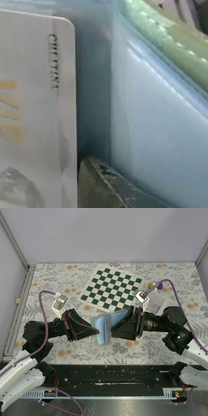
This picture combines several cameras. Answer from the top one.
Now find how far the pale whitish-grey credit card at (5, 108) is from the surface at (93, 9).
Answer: Roughly 4.1 cm.
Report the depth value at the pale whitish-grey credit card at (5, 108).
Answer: Roughly 13.3 cm.
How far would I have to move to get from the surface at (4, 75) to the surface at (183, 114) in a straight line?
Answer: Roughly 4.8 cm.
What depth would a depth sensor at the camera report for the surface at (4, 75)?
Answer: Roughly 12.5 cm.
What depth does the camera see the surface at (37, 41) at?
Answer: Roughly 11.5 cm.
